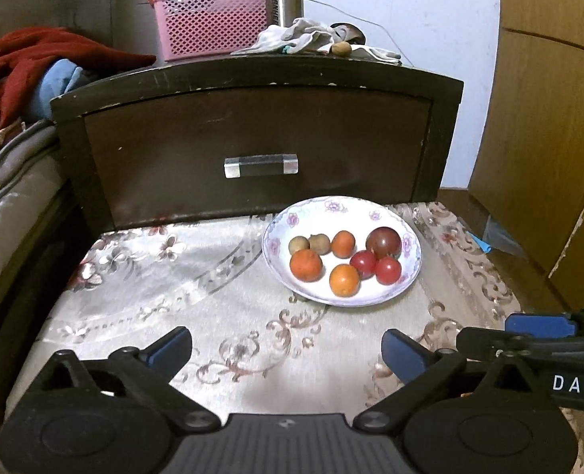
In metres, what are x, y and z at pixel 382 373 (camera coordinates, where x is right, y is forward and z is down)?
(0.083, 0.243, 0.123)

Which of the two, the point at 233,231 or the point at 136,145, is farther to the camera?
the point at 233,231

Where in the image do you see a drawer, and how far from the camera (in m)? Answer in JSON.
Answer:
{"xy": [259, 160], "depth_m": 0.357}

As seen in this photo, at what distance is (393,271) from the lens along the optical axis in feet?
0.954

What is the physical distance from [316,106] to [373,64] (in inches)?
3.51

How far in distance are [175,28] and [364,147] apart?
0.390m

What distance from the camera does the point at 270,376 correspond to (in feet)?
0.804

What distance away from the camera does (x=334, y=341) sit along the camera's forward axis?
273 mm

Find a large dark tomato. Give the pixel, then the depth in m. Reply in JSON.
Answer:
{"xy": [383, 242], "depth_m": 0.324}

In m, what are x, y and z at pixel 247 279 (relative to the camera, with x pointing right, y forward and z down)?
(-0.051, 0.336, 0.048)

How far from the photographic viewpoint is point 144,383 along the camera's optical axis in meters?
0.068

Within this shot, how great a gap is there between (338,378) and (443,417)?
20.8cm

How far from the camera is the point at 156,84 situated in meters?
0.284

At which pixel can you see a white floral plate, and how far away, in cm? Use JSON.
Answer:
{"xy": [363, 207], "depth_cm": 39.5}

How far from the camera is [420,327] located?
0.918 feet

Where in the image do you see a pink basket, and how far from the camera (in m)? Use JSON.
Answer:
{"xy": [209, 22], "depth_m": 0.412}

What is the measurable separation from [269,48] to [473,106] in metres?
0.742

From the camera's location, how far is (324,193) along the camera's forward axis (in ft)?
1.351

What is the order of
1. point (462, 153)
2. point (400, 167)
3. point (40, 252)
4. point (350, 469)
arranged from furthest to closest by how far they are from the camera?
point (462, 153), point (400, 167), point (40, 252), point (350, 469)

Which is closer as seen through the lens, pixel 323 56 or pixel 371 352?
pixel 371 352

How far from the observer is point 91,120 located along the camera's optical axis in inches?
11.47
